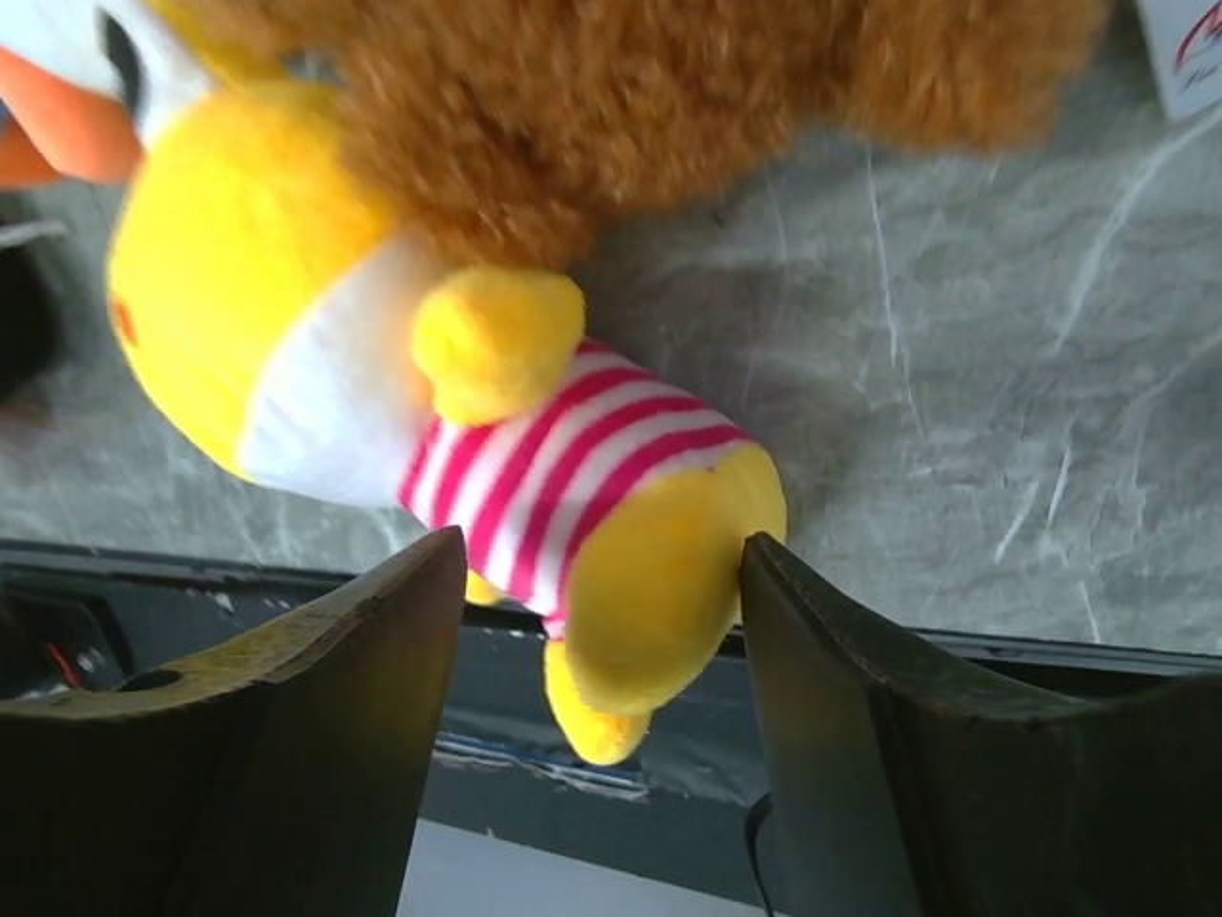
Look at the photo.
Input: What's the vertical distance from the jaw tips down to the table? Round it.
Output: To bring its tips level with the table, the hand must descend 7 centimeters.
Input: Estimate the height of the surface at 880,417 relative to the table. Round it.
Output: Relative to the table, the height of the surface at 880,417 is 0 centimeters.
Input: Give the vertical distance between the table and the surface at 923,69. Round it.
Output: Measured up from the table, the surface at 923,69 is at 5 centimeters.
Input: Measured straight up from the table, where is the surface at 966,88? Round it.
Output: The surface at 966,88 is 4 centimeters above the table.
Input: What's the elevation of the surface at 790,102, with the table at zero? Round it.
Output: Relative to the table, the height of the surface at 790,102 is 5 centimeters.
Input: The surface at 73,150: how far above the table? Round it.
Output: Relative to the table, the height of the surface at 73,150 is 3 centimeters.
